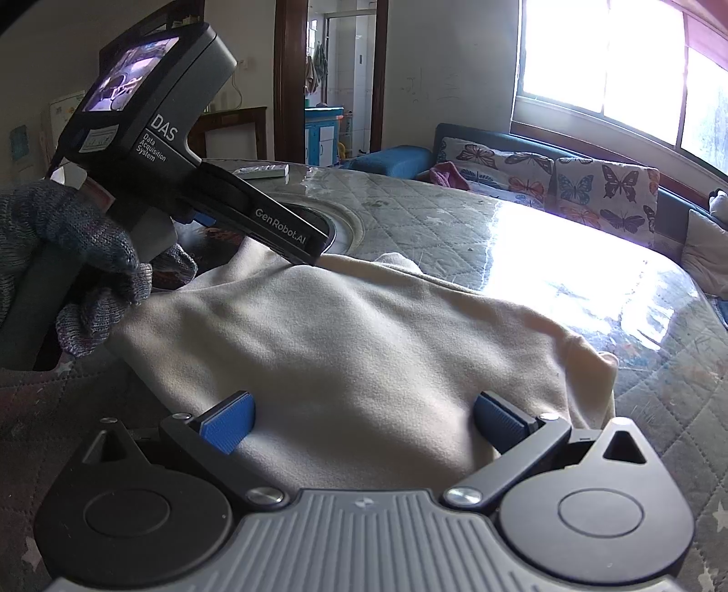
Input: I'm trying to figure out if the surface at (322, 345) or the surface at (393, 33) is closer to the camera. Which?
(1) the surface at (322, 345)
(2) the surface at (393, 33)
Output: 1
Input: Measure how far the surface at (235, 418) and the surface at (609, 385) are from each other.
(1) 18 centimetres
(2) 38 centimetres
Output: 1
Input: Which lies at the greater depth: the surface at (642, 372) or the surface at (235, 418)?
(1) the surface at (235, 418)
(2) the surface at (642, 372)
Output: 2
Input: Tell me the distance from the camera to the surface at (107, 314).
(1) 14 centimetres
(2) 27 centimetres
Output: 1
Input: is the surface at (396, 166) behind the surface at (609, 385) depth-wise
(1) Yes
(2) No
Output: 1
